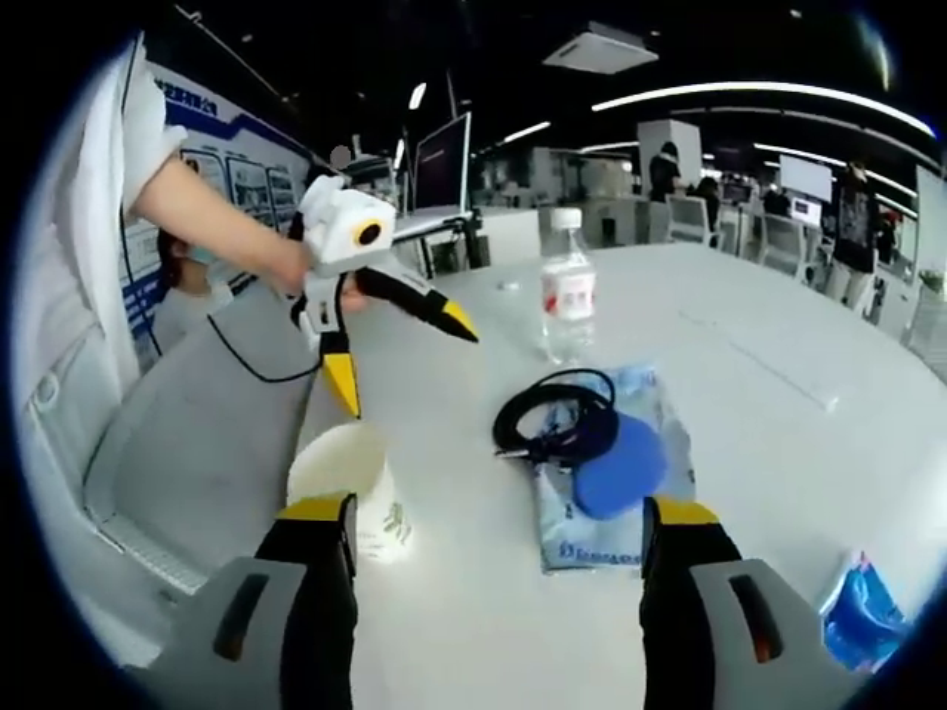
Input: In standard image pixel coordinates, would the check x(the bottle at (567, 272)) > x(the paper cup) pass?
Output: Yes.
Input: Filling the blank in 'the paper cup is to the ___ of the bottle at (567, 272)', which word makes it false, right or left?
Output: Right.
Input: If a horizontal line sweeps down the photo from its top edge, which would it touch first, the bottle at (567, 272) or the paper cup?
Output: The bottle.
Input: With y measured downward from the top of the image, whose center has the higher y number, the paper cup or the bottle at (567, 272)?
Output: The paper cup.
